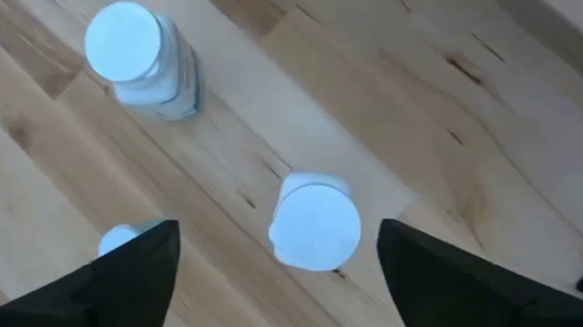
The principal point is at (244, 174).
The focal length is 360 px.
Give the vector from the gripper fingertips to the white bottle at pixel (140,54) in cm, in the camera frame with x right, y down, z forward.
[-6.3, -7.7, 6.0]
